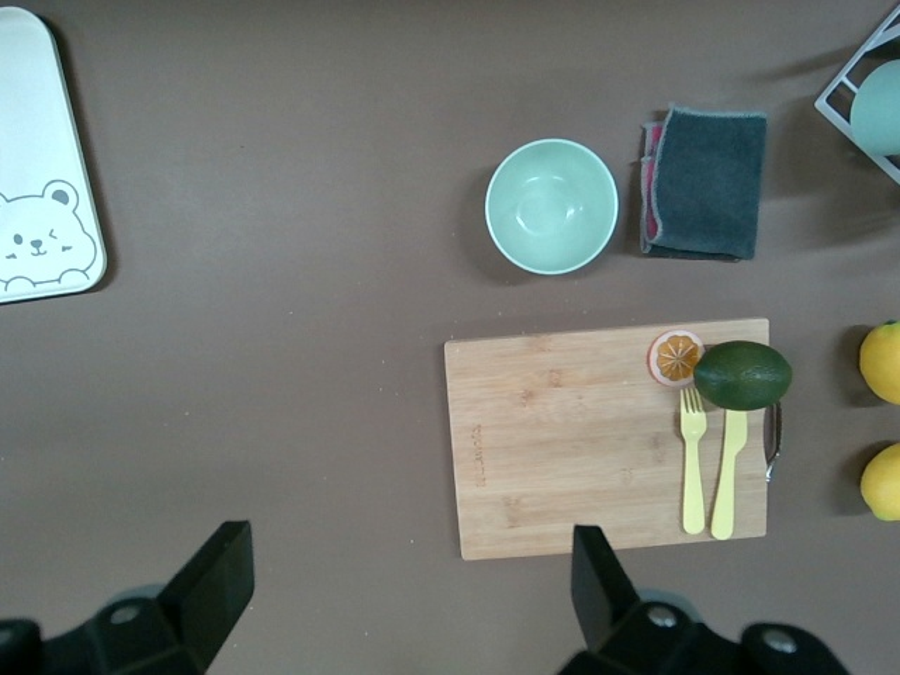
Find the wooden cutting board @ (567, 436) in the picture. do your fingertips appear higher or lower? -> Lower.
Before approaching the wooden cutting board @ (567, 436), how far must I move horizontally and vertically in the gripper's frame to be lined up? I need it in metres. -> Right: 0.132 m; down: 0.086 m.
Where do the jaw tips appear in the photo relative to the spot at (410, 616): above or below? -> Above.
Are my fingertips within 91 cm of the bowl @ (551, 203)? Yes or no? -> Yes.
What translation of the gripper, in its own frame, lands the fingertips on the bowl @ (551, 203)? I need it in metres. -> Right: 0.109 m; up: 0.149 m; forward: 0.379 m.
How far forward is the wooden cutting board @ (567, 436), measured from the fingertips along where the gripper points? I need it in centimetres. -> 38.9 cm.
